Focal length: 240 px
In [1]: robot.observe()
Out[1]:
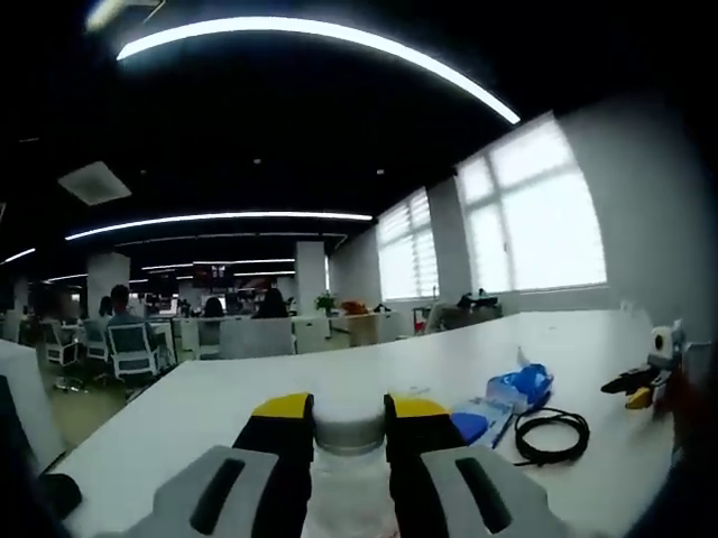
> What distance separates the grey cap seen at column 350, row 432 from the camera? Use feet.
0.3
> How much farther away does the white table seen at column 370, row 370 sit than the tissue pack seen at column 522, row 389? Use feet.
1.3
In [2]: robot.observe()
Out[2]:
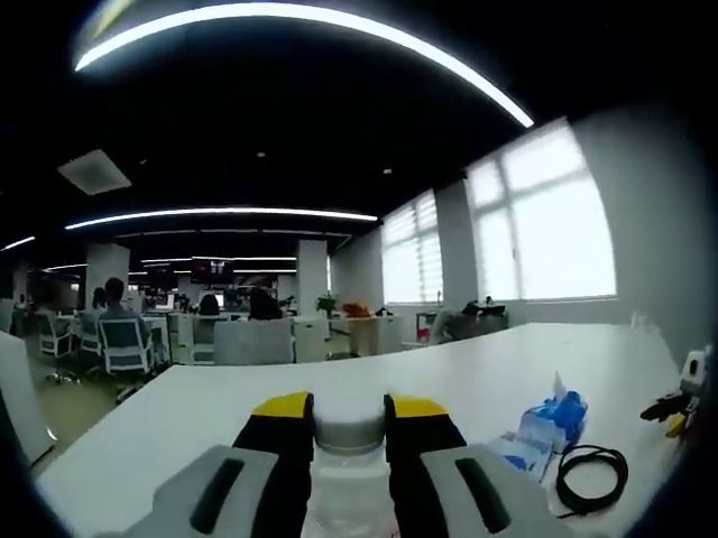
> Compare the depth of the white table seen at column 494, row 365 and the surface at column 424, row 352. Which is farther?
surface at column 424, row 352
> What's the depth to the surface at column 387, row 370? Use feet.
2.6
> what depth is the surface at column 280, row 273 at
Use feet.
16.4
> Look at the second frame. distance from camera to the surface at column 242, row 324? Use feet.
4.3
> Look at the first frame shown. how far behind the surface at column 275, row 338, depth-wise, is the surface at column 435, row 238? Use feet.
6.6
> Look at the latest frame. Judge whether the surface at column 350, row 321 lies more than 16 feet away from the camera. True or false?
False.
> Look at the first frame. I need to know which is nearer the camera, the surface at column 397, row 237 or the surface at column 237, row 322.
surface at column 237, row 322
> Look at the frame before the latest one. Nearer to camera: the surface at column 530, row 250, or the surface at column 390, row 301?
surface at column 530, row 250
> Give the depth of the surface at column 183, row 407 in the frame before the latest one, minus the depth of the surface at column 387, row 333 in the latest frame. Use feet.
-9.8
